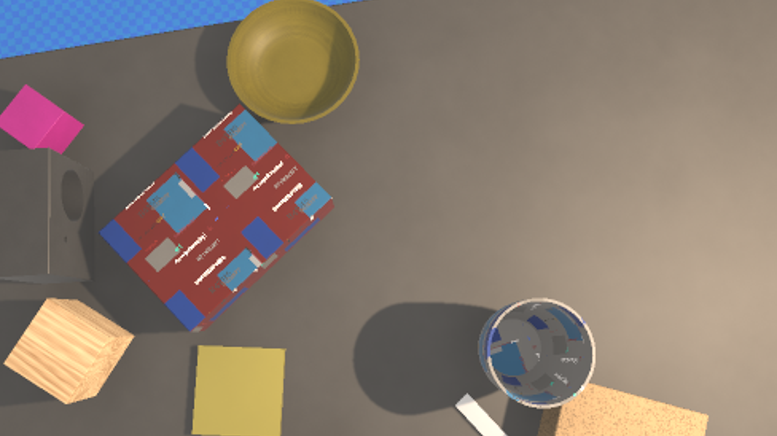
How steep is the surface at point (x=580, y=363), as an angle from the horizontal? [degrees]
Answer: 88
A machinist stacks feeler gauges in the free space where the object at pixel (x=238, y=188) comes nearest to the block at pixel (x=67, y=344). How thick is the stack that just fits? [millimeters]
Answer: 43
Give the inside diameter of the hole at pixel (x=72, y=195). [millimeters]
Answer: 41
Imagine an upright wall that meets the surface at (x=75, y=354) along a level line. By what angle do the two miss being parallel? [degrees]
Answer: 90
